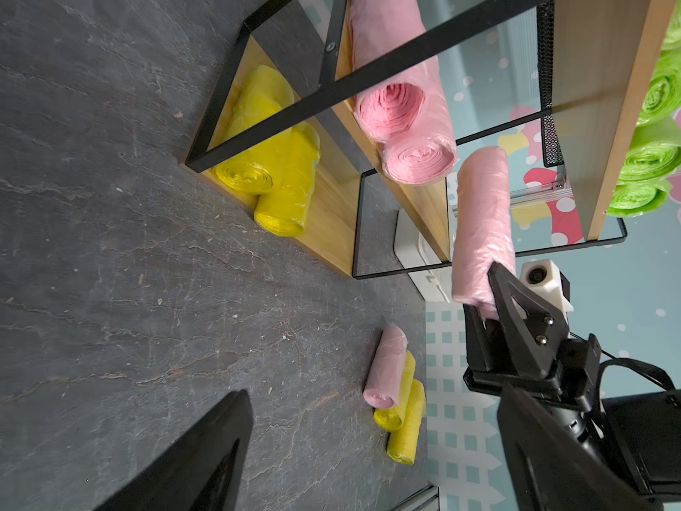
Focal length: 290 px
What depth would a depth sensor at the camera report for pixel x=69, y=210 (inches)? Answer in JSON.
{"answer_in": 8.3}

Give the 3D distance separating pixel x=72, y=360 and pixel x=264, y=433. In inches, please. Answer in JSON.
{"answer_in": 7.0}

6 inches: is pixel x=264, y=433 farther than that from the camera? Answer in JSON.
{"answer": true}

